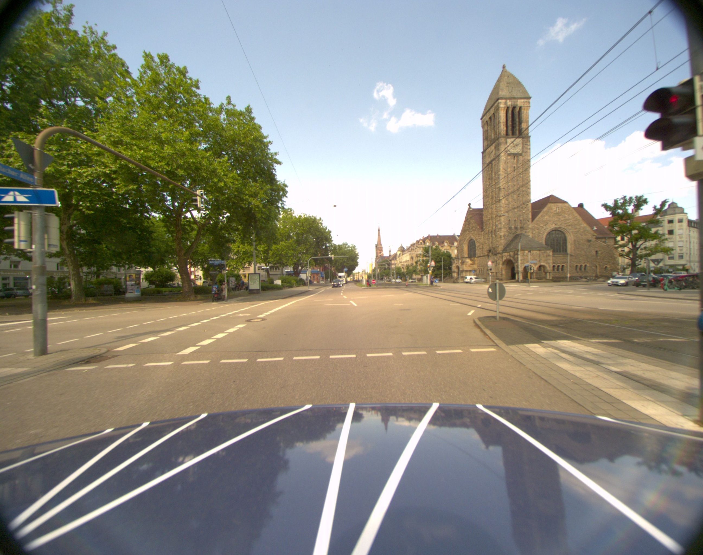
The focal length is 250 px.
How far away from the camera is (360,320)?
928 centimetres

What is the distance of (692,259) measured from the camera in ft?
252

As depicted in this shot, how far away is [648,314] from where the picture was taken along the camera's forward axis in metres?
9.33

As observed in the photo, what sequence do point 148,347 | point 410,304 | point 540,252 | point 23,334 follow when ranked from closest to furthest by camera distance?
point 148,347, point 23,334, point 410,304, point 540,252

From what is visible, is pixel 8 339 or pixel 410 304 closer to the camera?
pixel 8 339

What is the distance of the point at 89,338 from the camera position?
788 centimetres

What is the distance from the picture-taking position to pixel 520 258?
4956cm

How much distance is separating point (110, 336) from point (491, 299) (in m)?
12.1

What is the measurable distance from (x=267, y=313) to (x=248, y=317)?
4.31 feet

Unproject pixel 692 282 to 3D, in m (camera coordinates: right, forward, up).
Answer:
(30.95, 22.49, -0.23)

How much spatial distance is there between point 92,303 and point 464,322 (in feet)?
93.5

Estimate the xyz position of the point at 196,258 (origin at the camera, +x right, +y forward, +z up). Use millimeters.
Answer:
(-38504, 60743, 5411)

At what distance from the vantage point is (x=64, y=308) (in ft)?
59.3

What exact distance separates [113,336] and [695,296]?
31315 mm

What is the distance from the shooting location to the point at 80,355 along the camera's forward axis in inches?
233

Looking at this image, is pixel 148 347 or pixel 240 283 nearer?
pixel 148 347

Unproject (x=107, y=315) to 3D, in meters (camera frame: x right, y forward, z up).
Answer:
(-13.91, 14.00, -1.98)

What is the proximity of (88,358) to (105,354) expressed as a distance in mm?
364

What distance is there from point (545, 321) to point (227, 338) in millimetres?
10196

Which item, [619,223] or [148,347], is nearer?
[148,347]

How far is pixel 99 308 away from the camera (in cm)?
1772

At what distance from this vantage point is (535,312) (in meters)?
10.3

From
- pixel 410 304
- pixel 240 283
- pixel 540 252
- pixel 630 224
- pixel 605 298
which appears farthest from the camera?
pixel 630 224
